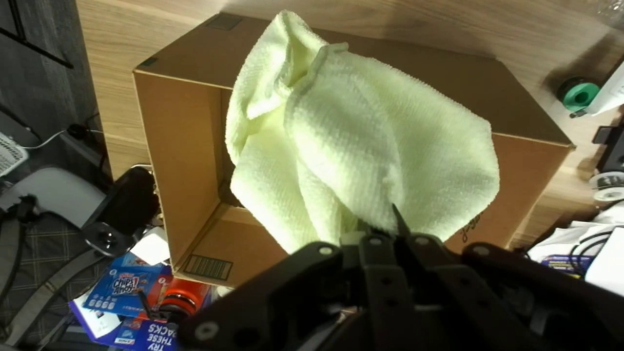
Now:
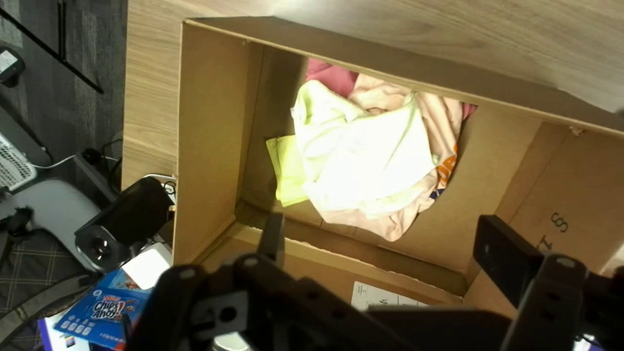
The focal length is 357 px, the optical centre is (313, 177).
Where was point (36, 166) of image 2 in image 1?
[26, 148]
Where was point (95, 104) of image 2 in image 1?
[68, 79]
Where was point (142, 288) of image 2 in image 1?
[151, 264]
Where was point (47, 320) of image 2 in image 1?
[75, 301]
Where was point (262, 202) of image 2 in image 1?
hidden
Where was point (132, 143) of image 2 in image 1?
[114, 138]
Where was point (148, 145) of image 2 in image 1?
[129, 139]
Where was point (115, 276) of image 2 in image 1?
[125, 256]
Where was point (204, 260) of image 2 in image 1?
[197, 248]
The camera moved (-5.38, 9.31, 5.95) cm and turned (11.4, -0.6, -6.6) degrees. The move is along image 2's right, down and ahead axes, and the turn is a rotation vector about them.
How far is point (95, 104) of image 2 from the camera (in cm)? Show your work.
Same point in image 1: (68, 79)
Lens distortion: small
Without the rotation = (68, 79) rotated by (-11.4, 0.6, 6.6) degrees = (91, 127)
Shift in y = 127 − 104 = 23 px
Pixels from centre = 127 − 177 = -50 px
Depth = (focal length × move down − pixels from centre × move ahead) / shift = (357 × 9.31 − (-50) × 5.95) / 23 = (3323.67 − (-297.5)) / 23 = 3621.17 / 23 = 157.4 cm
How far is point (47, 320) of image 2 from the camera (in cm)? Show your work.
Same point in image 1: (75, 301)
Lens distortion: small
Without the rotation = (75, 301) rotated by (-11.4, 0.6, 6.6) degrees = (42, 354)
Shift in y = 354 − 320 = 34 px
Pixels from centre = 354 − 177 = 177 px
Depth = (focal length × move down − pixels from centre × move ahead) / shift = (357 × 9.31 − 177 × 5.95) / 34 = (3323.67 − 1053.15) / 34 = 2270.52 / 34 = 66.8 cm
